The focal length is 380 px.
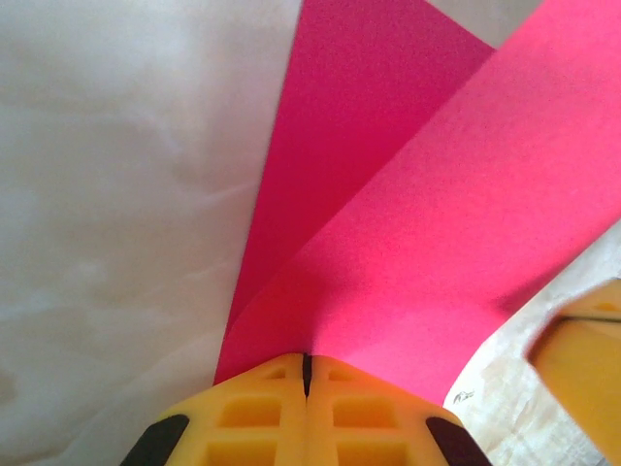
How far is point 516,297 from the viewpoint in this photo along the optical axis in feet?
0.479

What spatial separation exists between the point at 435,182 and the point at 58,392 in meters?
0.090

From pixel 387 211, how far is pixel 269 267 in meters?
0.032

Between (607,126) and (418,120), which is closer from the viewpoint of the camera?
(418,120)

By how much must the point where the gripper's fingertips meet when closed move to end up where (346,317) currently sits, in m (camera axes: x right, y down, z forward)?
(0.010, -0.014, 0.002)

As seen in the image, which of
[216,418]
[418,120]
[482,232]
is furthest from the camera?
[482,232]

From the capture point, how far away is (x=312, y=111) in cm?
7.3

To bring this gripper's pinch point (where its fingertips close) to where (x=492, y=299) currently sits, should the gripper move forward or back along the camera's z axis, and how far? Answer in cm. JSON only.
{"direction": "forward", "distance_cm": 4.1}

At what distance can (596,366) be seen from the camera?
77 millimetres

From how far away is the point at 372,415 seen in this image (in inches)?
2.83

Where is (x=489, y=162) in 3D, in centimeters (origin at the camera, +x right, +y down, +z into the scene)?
(5.0, -2.0, 10.3)

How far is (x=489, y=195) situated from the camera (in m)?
0.108

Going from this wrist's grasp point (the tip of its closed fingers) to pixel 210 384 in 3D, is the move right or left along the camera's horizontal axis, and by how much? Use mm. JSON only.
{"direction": "left", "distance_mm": 21}

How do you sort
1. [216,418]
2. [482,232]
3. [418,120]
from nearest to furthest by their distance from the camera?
[216,418], [418,120], [482,232]

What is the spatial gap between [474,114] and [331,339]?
0.218 feet

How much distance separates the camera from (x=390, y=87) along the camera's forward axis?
0.260 ft

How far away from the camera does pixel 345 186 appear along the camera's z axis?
8.2cm

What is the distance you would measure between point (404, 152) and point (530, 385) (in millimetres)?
168

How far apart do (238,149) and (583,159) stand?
11.8cm

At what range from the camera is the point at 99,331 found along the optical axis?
65mm

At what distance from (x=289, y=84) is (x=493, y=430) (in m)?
0.192

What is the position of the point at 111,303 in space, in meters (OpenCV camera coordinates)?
(-0.033, 0.011, 0.064)

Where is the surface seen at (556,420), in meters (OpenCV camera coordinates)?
(0.159, 0.116, 0.238)

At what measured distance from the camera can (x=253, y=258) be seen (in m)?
0.077

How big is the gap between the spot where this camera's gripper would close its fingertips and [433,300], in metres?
0.045

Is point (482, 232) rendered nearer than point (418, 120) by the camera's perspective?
No

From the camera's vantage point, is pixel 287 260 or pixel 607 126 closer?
pixel 287 260
